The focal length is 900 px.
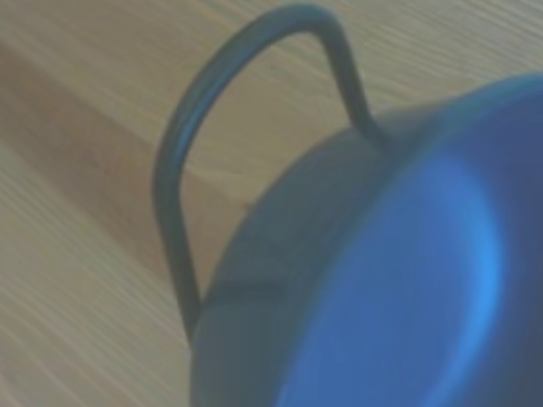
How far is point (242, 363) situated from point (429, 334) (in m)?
0.089

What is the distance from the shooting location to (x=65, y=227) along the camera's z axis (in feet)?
0.938

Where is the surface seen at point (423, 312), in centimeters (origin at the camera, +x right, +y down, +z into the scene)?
(3.7, 2.6, 21.6)

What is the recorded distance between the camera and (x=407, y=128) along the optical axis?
14.4cm

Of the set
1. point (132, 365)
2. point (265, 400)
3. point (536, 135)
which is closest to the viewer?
point (265, 400)

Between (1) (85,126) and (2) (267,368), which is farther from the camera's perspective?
(1) (85,126)

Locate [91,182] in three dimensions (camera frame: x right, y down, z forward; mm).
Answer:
(-58, -7, 293)

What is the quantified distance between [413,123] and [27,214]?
17.8 centimetres

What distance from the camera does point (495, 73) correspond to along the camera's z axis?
0.959 ft

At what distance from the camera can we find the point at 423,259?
0.212 meters

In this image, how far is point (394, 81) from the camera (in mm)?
296

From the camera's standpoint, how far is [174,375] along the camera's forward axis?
0.257m

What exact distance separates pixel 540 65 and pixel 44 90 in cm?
16.6

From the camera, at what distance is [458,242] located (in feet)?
0.701

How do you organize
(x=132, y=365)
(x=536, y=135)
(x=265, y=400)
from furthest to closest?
(x=132, y=365) → (x=536, y=135) → (x=265, y=400)

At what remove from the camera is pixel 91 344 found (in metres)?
0.265

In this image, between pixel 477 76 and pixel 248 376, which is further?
pixel 477 76

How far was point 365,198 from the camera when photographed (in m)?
0.133

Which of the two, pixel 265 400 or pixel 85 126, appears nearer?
pixel 265 400

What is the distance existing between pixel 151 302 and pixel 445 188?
0.342 ft

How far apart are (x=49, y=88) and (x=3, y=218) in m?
0.051

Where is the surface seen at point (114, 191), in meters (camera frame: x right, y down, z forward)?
(-0.050, -0.004, 0.290)

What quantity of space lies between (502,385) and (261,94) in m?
0.129
